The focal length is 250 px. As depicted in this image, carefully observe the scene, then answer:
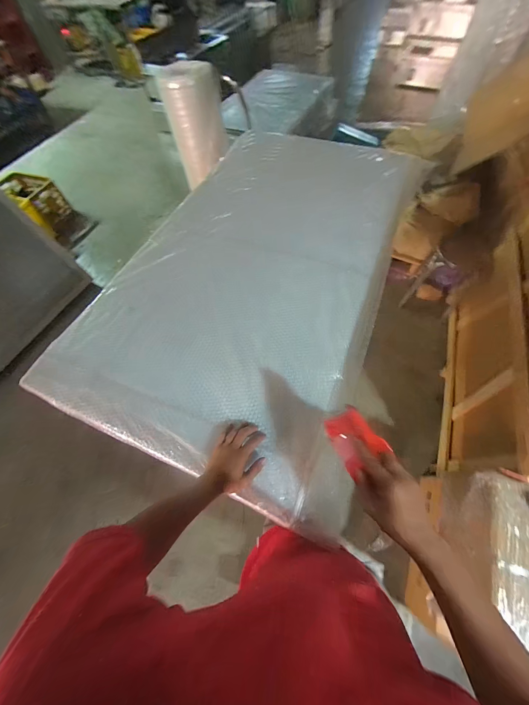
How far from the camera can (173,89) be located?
1.40 metres

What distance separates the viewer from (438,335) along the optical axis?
1.65 meters

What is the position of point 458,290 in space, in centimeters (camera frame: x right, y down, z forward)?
(133.1, -42.2, 167.9)

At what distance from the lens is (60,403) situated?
2.146ft

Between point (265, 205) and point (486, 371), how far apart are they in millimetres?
1324

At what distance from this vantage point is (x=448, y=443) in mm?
1260

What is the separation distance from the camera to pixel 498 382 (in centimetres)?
108.6

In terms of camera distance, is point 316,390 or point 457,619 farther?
point 316,390

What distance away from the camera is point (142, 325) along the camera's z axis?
75.6cm

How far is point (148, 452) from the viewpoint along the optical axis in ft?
1.93

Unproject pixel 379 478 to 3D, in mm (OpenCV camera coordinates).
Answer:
(185, 202, 392)

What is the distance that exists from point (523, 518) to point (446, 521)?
0.24 metres

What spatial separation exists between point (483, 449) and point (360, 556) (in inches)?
29.63

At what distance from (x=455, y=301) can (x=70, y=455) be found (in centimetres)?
242.5

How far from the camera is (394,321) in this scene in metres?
1.83

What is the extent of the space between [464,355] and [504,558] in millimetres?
982

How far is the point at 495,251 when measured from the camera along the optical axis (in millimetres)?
1381

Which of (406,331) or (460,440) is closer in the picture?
(460,440)

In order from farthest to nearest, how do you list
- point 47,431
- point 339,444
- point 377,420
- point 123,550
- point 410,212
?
point 410,212
point 377,420
point 47,431
point 339,444
point 123,550

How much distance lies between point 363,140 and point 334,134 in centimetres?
24.9

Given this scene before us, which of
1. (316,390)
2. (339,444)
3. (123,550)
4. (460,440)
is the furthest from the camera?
(460,440)

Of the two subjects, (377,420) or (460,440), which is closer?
(460,440)

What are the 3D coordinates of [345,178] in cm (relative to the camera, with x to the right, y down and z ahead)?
(36.1, -77.5, 109.0)
